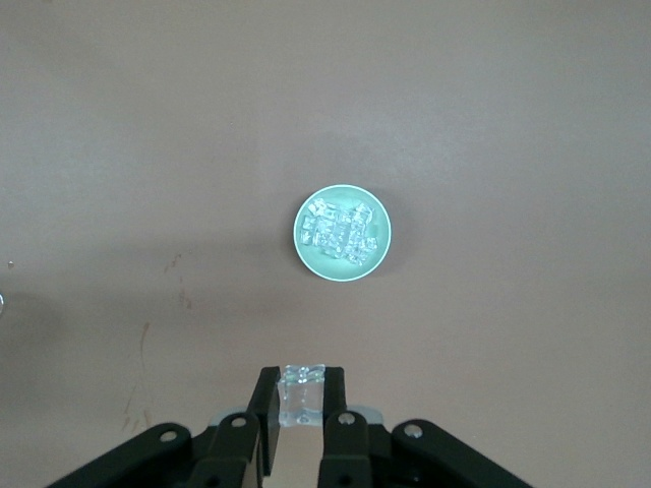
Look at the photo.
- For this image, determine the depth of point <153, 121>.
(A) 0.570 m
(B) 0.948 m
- A
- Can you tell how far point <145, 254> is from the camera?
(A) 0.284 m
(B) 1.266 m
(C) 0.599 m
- C
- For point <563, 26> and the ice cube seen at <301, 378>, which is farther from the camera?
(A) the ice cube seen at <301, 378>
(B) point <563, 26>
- B
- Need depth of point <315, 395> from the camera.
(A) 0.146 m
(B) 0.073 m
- A
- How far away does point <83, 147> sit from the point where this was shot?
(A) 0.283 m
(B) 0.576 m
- B
